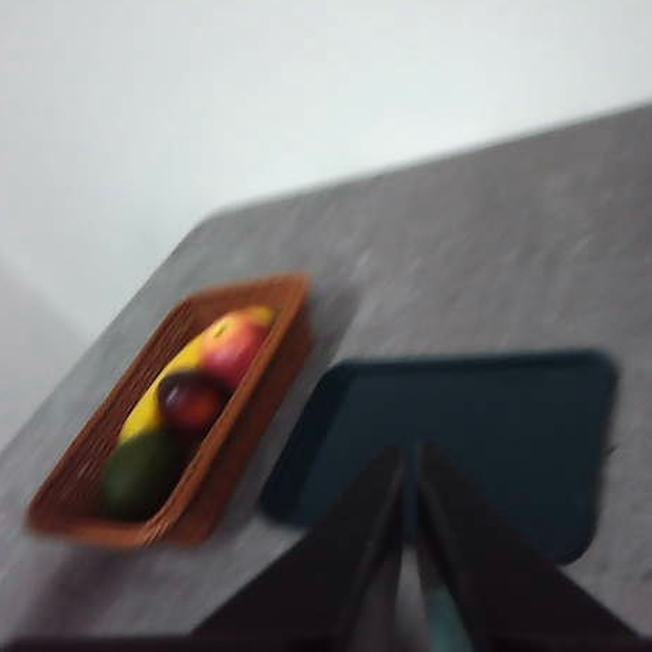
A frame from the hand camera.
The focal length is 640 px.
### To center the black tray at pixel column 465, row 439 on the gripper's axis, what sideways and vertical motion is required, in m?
0.043 right, 0.188 down

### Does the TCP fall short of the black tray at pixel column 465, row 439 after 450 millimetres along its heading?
nope

